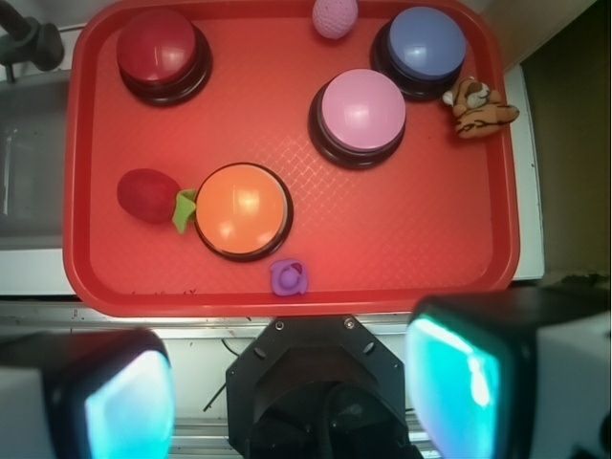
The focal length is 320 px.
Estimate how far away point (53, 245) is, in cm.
28.6
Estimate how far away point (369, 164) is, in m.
0.29
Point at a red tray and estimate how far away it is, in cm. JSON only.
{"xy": [497, 277], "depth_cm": 27.9}
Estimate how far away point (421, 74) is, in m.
0.27
